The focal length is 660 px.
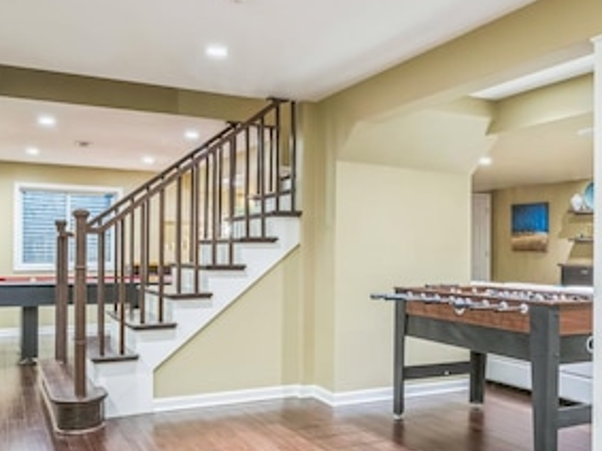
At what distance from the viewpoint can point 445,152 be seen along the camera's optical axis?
18.3ft

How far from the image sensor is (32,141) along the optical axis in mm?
7662

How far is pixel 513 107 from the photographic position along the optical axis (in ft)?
17.8

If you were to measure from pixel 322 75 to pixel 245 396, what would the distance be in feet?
8.45

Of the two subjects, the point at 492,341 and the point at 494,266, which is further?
the point at 494,266

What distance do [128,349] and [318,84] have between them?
2.51m

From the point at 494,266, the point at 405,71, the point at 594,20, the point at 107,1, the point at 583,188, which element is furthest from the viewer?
the point at 494,266

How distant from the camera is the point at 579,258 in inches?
395

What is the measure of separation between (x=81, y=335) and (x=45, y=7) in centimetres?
216

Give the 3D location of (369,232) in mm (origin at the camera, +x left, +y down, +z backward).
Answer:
(-578, 67, -5366)

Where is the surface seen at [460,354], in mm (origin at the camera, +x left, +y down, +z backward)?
(-1424, 1141, -5635)

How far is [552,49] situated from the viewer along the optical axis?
3.06m

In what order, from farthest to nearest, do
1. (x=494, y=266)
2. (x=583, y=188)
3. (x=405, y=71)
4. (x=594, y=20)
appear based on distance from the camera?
1. (x=494, y=266)
2. (x=583, y=188)
3. (x=405, y=71)
4. (x=594, y=20)

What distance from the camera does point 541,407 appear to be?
332cm

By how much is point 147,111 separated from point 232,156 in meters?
0.84

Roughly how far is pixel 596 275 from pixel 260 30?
2273mm

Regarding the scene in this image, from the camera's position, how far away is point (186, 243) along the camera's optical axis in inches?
365

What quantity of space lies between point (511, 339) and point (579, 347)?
1.24 ft

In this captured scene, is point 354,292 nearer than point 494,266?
Yes

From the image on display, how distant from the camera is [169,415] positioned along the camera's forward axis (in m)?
4.85

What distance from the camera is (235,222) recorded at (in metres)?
6.08

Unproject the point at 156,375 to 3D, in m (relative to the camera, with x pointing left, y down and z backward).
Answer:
(1.06, 1.13, -5.01)

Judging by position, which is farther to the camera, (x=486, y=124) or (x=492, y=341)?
(x=486, y=124)
